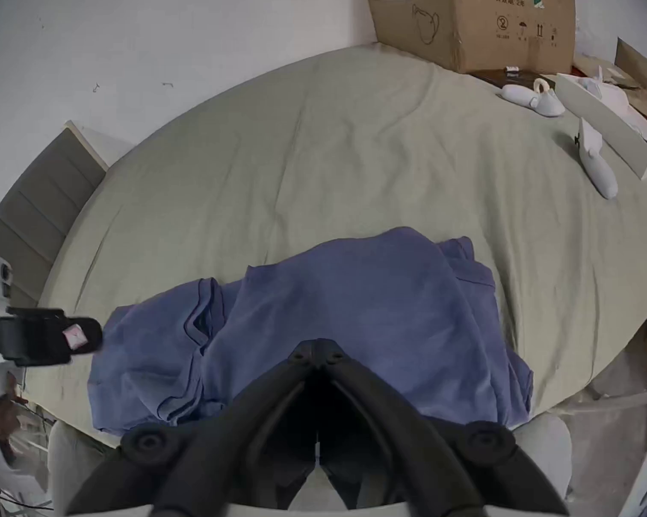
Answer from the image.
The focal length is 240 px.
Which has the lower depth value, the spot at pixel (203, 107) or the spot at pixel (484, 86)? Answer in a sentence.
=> Of the spot at pixel (203, 107) and the spot at pixel (484, 86), the one in front from the camera's view is the spot at pixel (484, 86).
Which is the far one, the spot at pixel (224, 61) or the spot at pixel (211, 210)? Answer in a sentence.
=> Seen from the camera, of the spot at pixel (224, 61) and the spot at pixel (211, 210) the further one is the spot at pixel (224, 61).
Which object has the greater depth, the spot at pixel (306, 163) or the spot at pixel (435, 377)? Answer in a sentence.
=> Between the spot at pixel (306, 163) and the spot at pixel (435, 377), the one lying at greater depth is the spot at pixel (306, 163).
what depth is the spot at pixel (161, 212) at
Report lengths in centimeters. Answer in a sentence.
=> The camera is separated from the spot at pixel (161, 212) by 37.3 cm.
